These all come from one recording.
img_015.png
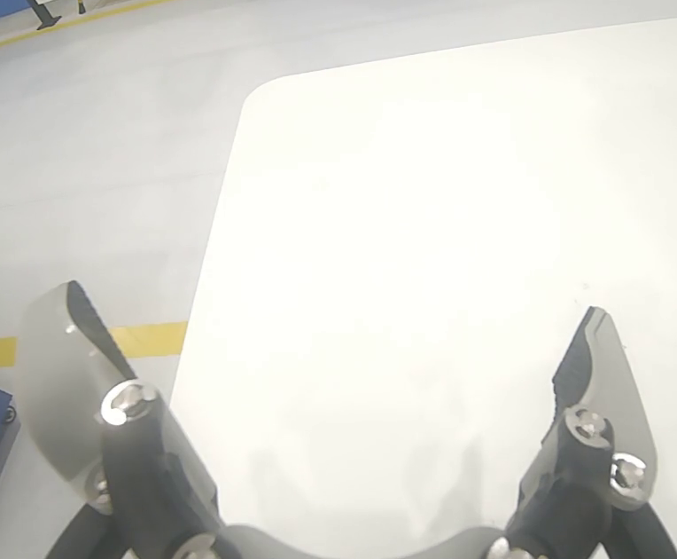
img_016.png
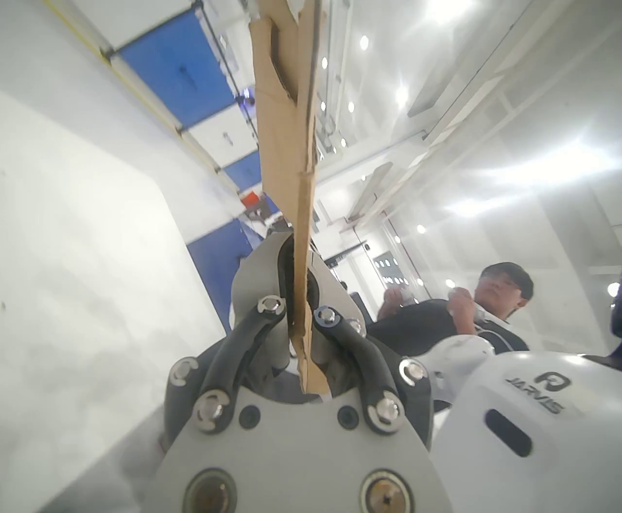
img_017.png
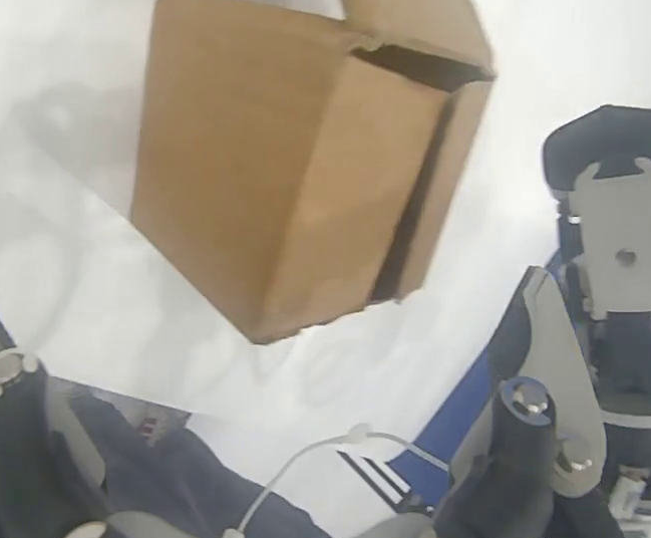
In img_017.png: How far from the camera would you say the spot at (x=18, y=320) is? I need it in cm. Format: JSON {"value_cm": 16.1}
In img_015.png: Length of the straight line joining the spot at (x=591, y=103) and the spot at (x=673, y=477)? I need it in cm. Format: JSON {"value_cm": 36.0}
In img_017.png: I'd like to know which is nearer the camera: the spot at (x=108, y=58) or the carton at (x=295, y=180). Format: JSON {"value": "carton at (x=295, y=180)"}
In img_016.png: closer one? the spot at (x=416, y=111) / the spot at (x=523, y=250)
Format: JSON {"value": "spot at (x=523, y=250)"}
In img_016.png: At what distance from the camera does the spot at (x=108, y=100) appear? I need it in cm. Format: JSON {"value_cm": 196.6}
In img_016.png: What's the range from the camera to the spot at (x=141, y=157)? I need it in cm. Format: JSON {"value_cm": 215.6}
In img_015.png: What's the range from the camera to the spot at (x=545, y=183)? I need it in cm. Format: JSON {"value_cm": 35.9}
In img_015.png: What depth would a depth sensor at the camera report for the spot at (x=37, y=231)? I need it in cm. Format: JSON {"value_cm": 166.6}
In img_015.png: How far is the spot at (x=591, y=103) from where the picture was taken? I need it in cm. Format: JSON {"value_cm": 41.2}
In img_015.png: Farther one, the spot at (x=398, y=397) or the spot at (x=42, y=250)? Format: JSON {"value": "spot at (x=42, y=250)"}
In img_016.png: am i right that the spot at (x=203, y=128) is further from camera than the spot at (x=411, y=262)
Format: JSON {"value": false}
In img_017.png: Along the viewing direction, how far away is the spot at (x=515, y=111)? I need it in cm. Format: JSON {"value_cm": 36.6}
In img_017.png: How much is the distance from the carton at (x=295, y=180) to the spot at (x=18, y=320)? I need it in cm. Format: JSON {"value_cm": 11.8}
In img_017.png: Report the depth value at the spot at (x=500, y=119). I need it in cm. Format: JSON {"value_cm": 35.6}
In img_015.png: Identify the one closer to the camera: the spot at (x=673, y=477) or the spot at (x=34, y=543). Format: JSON {"value": "spot at (x=673, y=477)"}
